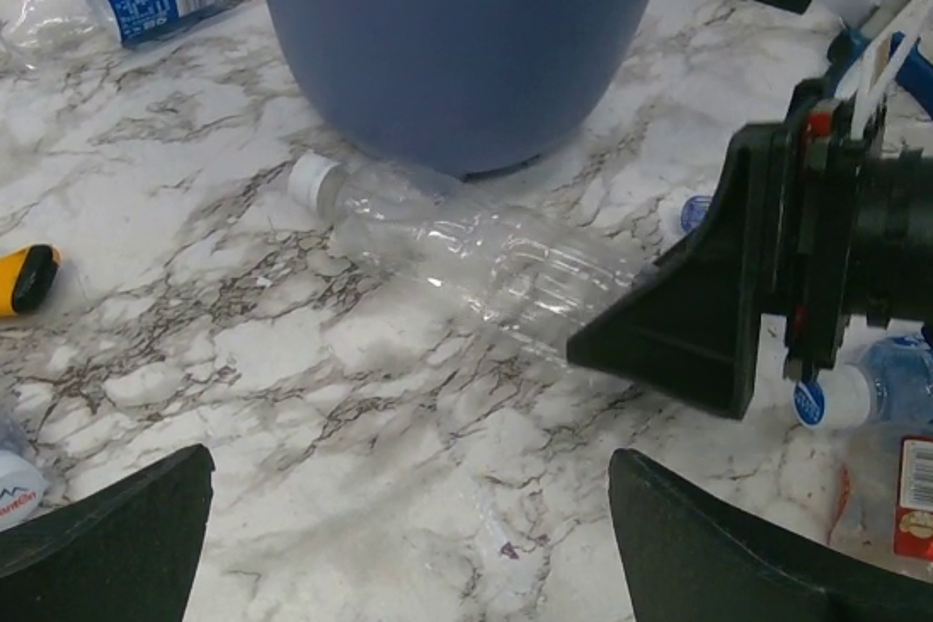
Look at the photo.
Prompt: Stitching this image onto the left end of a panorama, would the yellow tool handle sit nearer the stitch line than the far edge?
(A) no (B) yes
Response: A

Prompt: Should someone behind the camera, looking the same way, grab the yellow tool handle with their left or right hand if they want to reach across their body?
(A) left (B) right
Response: B

